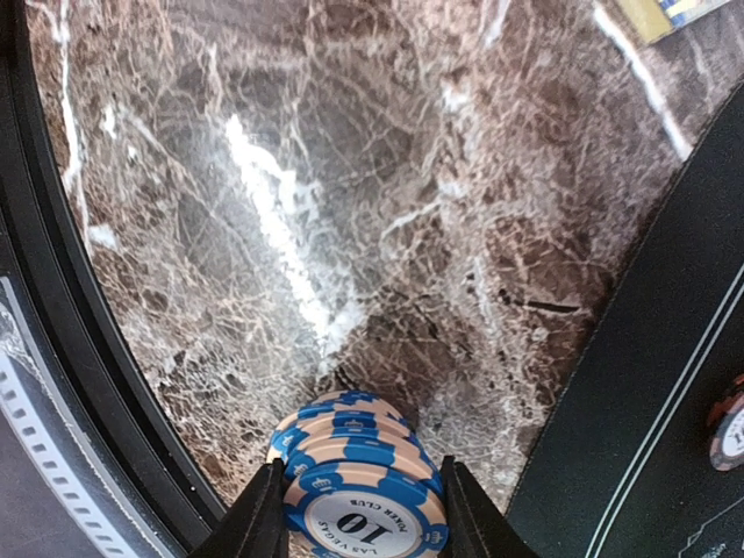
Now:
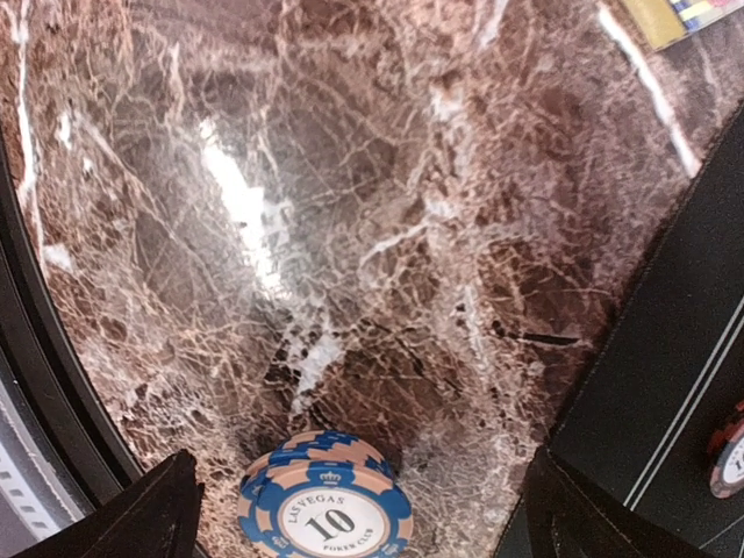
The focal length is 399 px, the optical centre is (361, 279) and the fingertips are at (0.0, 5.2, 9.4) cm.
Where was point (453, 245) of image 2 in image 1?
[463, 221]
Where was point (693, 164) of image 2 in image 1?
[685, 148]
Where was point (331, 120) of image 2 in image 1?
[355, 111]
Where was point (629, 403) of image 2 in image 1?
[628, 371]
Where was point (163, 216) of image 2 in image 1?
[204, 197]
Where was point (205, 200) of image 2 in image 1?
[243, 182]
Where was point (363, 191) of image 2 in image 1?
[383, 173]
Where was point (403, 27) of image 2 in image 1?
[417, 28]
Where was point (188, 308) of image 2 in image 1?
[226, 279]
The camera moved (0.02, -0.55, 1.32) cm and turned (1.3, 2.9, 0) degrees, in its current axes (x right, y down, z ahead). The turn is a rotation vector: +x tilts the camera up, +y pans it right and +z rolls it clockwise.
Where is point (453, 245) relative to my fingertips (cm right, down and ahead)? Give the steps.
Same point in image 1: (463, 221)
Lens distortion: too large to triangulate
Depth ≈ 9.6 cm
Right of the camera = (x − centre x) × depth ÷ focal length = (453 − 361) × 9.6 ÷ 399 = 2.2 cm
Down from the camera = (y − centre y) × depth ÷ focal length = (245 − 279) × 9.6 ÷ 399 = -0.8 cm
Offset = (right, down, depth) − fingertips = (2.2, -0.8, 9.6) − (0.0, 5.2, 9.4) = (2.2, -6.0, 0.2) cm
Between the fingers? no
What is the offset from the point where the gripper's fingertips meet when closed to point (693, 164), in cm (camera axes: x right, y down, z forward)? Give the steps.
Same point in image 1: (685, 148)
Lens distortion: large, but it has little effect on this depth
Without the rotation = (685, 148) rotated by (-1.3, -2.9, 0) degrees = (651, 163)
Disparity in x = 651 − 693 = -42 px
Pixels from centre = 651 − 361 = 290 px
Depth = (focal length × move right − pixels from centre × move ahead) ÷ disparity = (399 × 0.02 − 290 × 1.32) ÷ (-42) = (7.98 − 382.8) ÷ (-42) = -374.82 ÷ (-42) = 8.9 cm
Right of the camera ≈ 10.2 cm
Down from the camera ≈ -3.5 cm
Offset = (right, down, depth) − fingertips = (10.2, -3.5, 8.9) − (0.0, 5.2, 9.4) = (10.2, -8.7, -0.5) cm
Between the fingers? no
